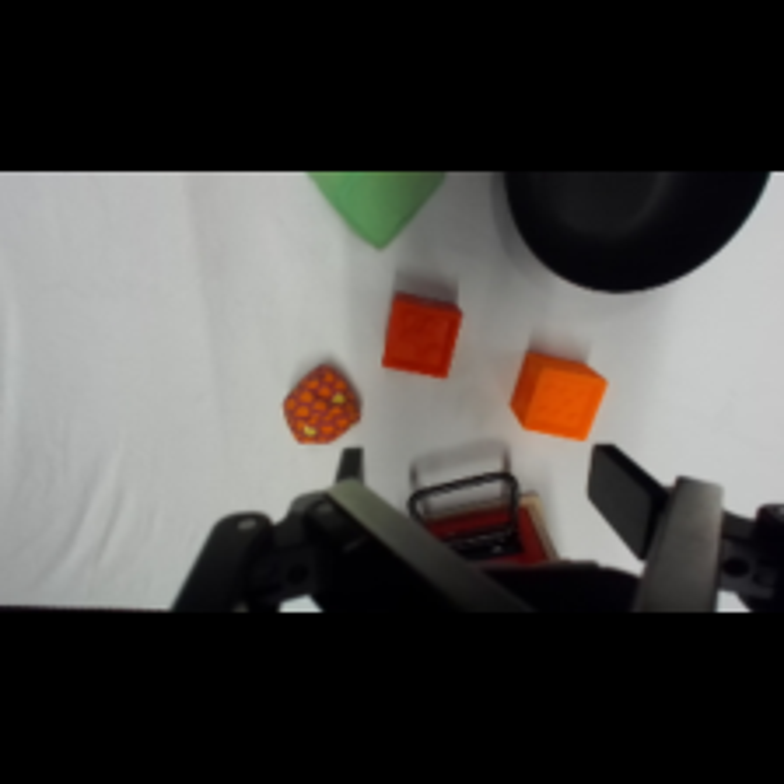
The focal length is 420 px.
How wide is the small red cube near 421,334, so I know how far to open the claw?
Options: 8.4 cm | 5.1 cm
5.1 cm
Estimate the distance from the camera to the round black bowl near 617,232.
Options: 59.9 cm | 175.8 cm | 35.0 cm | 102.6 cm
35.0 cm
